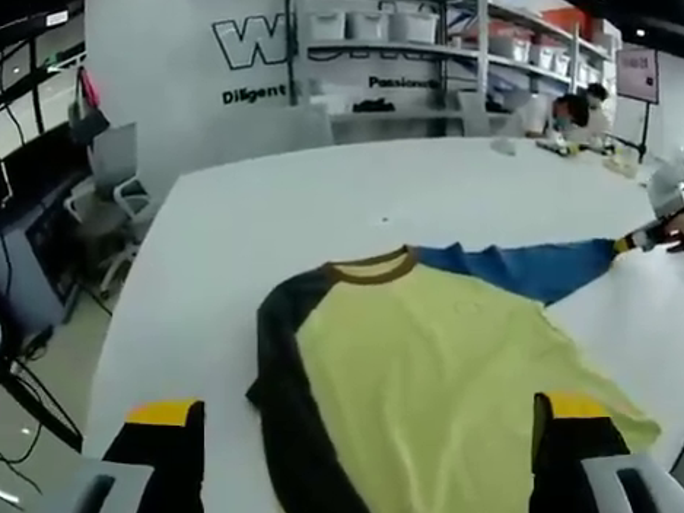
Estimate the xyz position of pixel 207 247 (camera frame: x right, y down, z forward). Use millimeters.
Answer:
(-192, -14, 414)

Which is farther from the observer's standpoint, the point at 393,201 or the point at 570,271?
the point at 393,201

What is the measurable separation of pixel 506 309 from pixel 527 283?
6.4 centimetres

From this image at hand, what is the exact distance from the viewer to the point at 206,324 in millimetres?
291

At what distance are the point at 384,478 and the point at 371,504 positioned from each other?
0.069ft

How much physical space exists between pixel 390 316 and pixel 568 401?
223mm

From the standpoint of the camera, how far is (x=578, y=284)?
314 mm

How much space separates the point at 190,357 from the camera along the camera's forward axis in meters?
0.25

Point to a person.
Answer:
(581,114)

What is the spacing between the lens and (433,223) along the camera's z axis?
453mm

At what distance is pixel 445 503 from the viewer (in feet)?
0.47

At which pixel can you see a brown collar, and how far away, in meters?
[372, 267], 0.360 meters

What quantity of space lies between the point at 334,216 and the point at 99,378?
0.39m

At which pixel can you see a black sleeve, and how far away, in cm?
(302,423), 19.8 cm

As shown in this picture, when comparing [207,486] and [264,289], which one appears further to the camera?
[264,289]

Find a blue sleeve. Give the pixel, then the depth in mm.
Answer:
(521,267), 347 mm

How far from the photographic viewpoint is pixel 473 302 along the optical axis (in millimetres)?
303

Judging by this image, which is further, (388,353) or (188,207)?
(188,207)

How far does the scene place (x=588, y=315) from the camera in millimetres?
272

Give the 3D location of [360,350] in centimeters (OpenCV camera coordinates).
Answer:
(1.6, 8.2, 26.1)

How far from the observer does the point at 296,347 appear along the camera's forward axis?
0.26 meters

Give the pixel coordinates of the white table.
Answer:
(244, 219)
